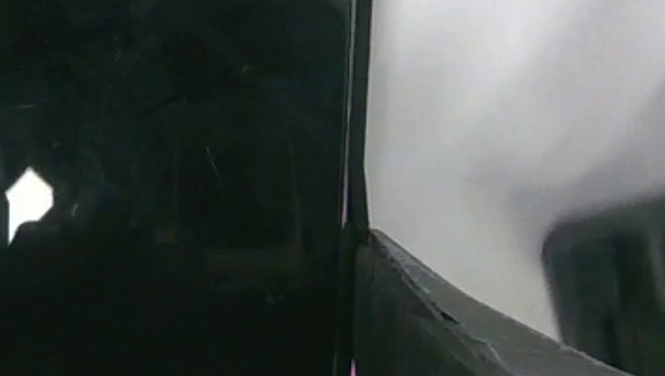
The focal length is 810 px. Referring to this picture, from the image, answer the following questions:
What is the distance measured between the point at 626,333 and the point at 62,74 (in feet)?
0.376

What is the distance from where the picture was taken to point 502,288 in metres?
0.176

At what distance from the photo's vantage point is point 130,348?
0.477 ft

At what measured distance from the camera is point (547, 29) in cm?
17.3

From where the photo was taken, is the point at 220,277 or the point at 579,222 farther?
the point at 579,222

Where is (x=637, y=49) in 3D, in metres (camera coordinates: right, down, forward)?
(0.059, -0.028, 0.177)

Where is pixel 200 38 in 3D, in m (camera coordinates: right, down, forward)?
(-0.024, -0.027, 0.146)

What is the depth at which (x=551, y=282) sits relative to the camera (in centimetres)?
17.3

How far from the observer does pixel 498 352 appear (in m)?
0.095

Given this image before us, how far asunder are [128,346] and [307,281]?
0.114 feet

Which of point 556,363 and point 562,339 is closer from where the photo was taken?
point 556,363

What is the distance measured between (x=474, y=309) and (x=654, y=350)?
0.221 ft

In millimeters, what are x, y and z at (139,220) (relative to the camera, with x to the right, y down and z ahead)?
(-35, 6, 144)

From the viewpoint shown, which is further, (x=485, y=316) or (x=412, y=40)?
(x=412, y=40)

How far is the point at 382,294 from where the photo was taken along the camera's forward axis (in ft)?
0.424

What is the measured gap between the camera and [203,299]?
5.78 inches

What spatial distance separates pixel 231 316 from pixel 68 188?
0.124 ft

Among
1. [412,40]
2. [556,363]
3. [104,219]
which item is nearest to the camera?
[556,363]

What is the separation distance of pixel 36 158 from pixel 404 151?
73mm

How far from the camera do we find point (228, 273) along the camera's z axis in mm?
147

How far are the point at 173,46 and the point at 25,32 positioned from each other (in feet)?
0.090

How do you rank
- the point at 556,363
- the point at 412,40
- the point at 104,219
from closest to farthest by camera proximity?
1. the point at 556,363
2. the point at 104,219
3. the point at 412,40

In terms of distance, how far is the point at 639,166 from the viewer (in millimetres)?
179
